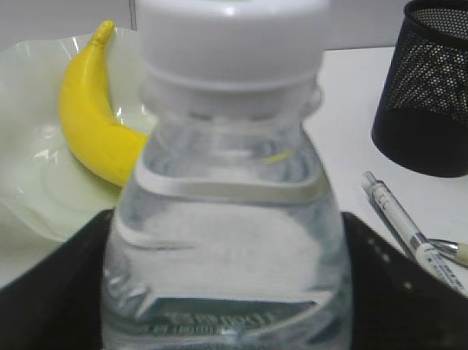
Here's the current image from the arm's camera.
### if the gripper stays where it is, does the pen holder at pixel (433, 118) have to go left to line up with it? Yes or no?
yes

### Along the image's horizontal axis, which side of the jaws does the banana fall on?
left

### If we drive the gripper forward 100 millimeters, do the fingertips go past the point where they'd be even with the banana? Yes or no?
no

